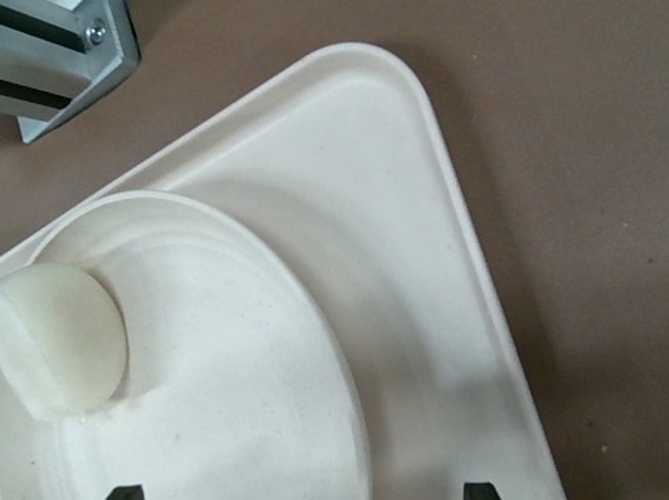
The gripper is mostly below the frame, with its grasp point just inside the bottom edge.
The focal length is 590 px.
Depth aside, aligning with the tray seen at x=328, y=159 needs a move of 0.6 cm to the right and 9.7 cm up.
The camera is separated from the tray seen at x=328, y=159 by 20.5 cm.
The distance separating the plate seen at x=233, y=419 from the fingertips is 7.5 cm.
